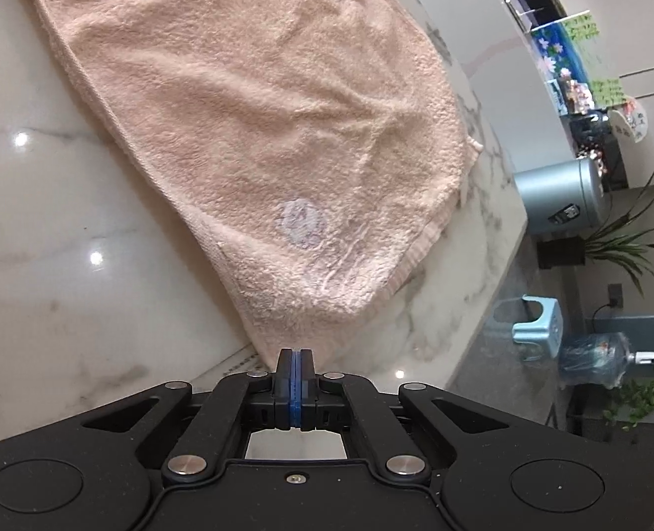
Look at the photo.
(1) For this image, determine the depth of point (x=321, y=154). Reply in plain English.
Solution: 0.224 m, roughly.
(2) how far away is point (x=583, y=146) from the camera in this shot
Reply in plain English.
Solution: That's 1.169 m.
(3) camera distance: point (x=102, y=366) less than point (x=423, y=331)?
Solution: yes
